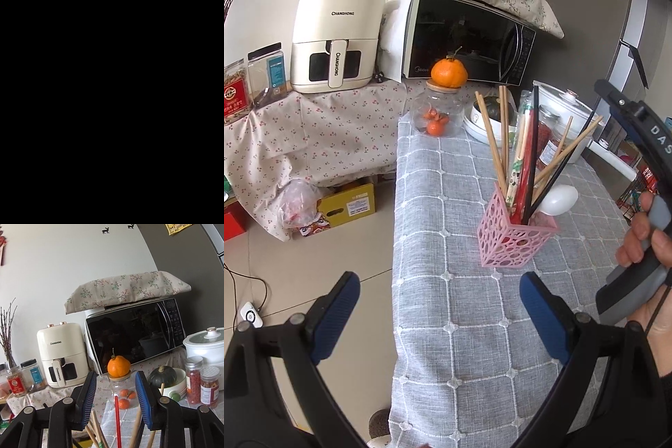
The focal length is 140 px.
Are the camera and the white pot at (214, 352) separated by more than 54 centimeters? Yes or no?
no
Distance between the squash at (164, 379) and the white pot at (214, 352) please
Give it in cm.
18.1 centimeters
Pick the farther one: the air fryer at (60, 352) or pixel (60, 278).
pixel (60, 278)
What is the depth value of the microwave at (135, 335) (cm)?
56.9 centimeters
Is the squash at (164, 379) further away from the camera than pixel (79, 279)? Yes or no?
no
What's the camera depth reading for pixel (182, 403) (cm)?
34.9 centimeters
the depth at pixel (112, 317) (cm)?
54.2 centimeters
